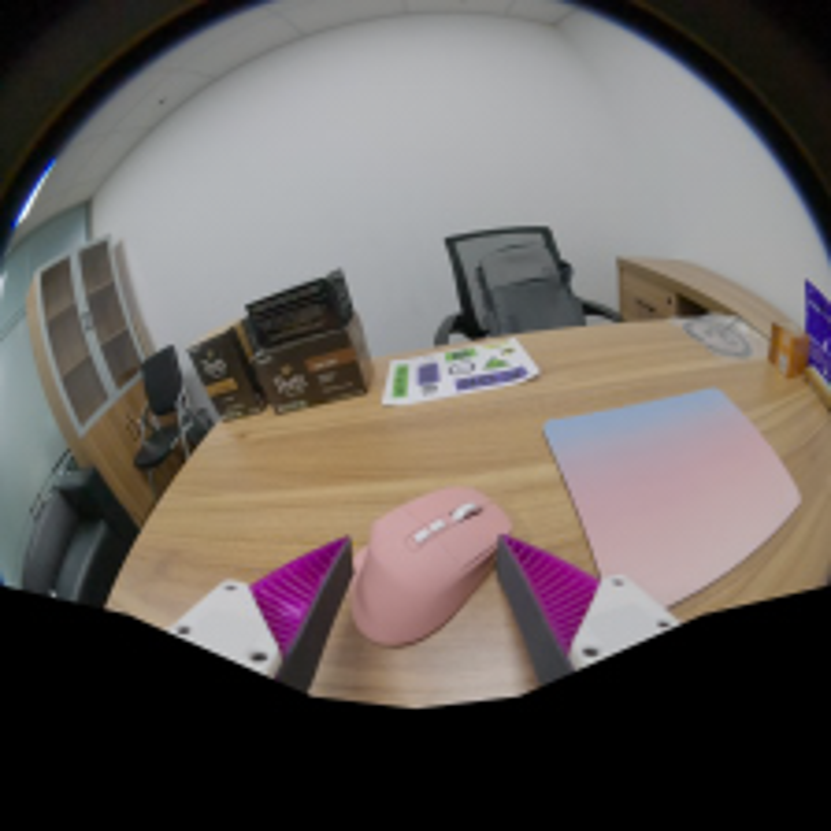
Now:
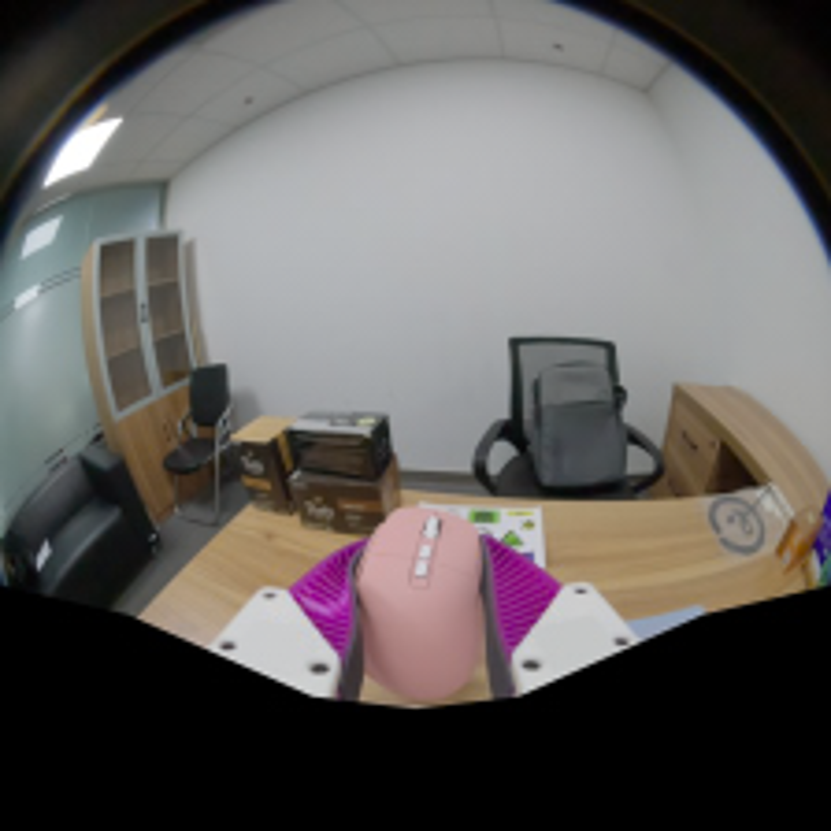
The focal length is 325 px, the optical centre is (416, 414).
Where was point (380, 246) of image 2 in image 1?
[302, 189]
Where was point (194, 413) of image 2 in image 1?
[152, 405]
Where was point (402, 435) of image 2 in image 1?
hidden
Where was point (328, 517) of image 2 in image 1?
[300, 389]
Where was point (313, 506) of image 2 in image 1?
[283, 381]
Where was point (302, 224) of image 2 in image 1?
[223, 190]
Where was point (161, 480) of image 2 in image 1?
[136, 482]
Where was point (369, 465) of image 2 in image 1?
[332, 314]
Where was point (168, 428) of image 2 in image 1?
[131, 427]
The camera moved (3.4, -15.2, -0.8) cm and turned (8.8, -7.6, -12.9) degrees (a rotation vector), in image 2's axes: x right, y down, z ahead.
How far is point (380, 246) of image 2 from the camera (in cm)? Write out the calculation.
In image 1: (302, 189)
Lens distortion: too large to triangulate
Estimated depth ≈ 147.8 cm
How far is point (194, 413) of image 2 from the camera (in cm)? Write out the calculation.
In image 1: (152, 405)
Lens distortion: too large to triangulate
Estimated depth ≈ 182.1 cm
